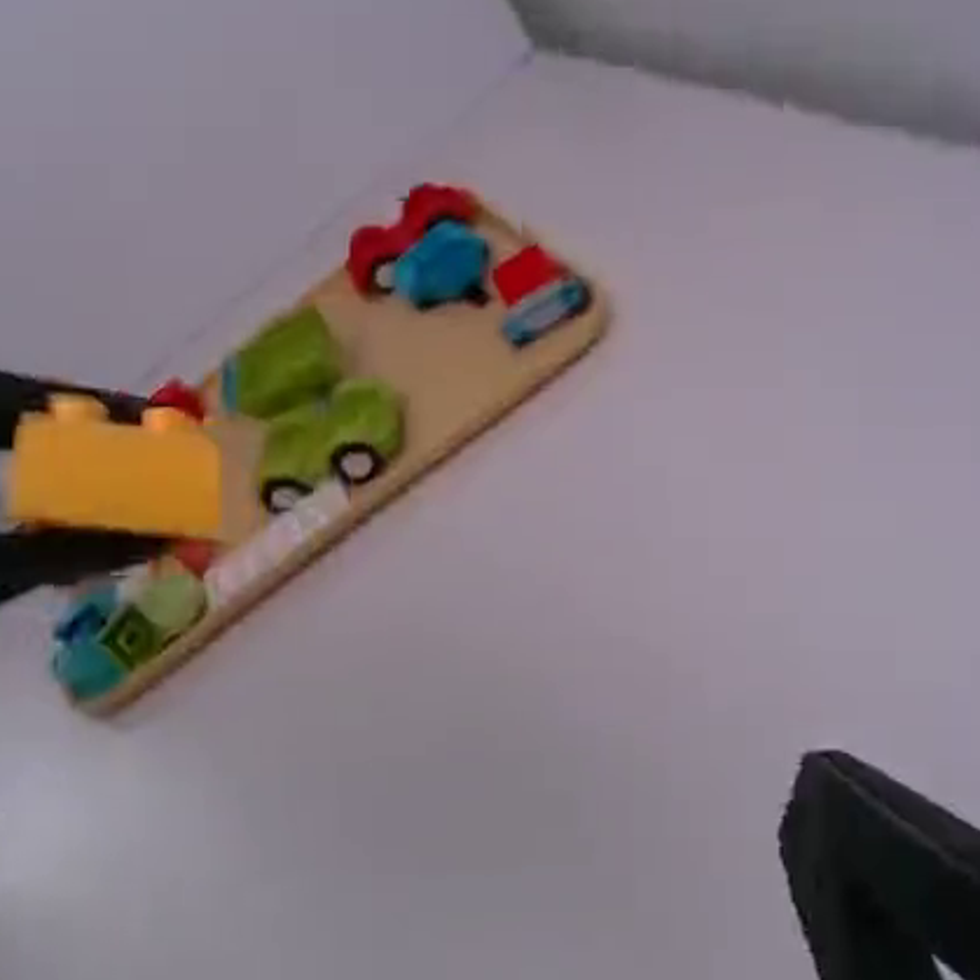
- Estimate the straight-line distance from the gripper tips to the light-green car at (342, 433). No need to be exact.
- ~41 centimeters
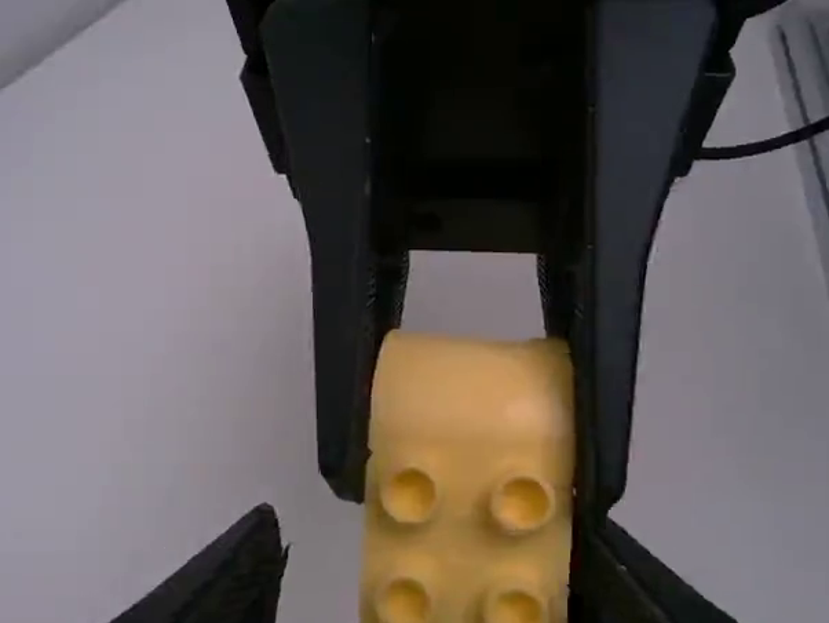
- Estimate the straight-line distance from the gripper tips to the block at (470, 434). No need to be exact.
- ~3 centimeters
